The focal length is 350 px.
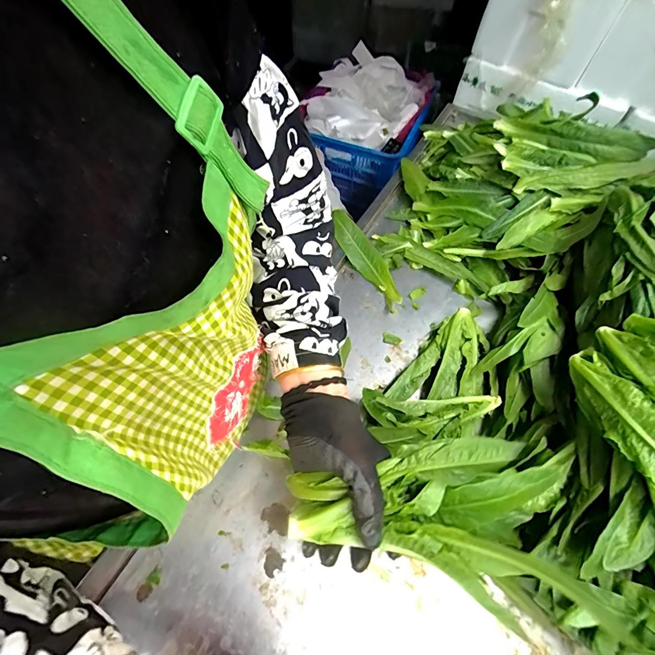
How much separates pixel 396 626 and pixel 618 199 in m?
0.559

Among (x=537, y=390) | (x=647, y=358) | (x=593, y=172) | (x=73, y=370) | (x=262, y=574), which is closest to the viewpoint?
(x=73, y=370)

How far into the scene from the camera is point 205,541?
37.6 centimetres

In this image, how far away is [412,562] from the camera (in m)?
0.376

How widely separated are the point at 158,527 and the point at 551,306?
1.662 ft

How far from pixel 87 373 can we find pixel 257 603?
312mm

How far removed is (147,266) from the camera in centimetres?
18.1

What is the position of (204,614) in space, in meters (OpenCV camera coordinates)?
(-0.123, 0.288, 0.349)

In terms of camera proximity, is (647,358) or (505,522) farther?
(647,358)

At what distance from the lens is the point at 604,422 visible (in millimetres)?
328

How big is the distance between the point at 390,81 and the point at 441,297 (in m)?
1.204

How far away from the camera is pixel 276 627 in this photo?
34.3 cm

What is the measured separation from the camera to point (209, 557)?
369mm

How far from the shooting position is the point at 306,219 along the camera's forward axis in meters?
0.346

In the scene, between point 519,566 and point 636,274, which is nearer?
point 519,566

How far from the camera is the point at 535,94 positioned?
91.9cm

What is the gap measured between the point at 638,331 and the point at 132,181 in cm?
44.5

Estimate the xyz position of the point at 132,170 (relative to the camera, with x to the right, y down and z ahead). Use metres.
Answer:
(-0.092, -0.074, 0.164)

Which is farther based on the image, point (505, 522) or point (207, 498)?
point (207, 498)

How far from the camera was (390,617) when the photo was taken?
35.4cm

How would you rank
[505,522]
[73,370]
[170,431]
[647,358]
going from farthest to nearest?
[647,358] → [505,522] → [170,431] → [73,370]

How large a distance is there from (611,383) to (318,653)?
38.4 cm

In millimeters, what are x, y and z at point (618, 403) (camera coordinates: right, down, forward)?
(269, 70, 321)
